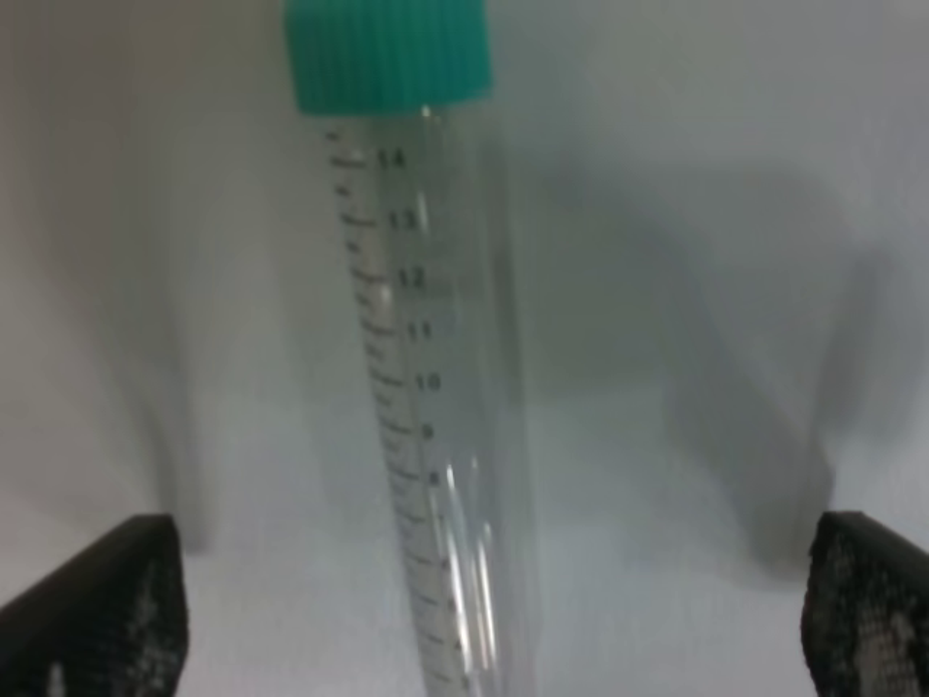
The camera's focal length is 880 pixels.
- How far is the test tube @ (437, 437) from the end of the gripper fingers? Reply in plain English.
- Estimated at 1.9 cm.
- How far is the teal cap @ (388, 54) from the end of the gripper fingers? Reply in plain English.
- Estimated at 6.7 cm.
